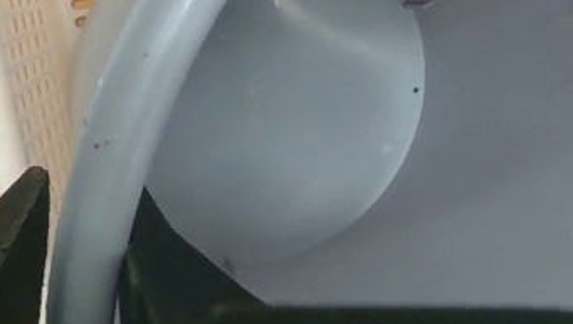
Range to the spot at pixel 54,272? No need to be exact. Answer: 0.10m
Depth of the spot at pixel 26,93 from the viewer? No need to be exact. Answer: 0.28m
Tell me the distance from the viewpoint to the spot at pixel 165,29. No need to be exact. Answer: 0.09m
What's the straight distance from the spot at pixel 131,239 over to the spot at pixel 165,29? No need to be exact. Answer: 0.03m
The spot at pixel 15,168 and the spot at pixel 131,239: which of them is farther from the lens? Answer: The spot at pixel 15,168
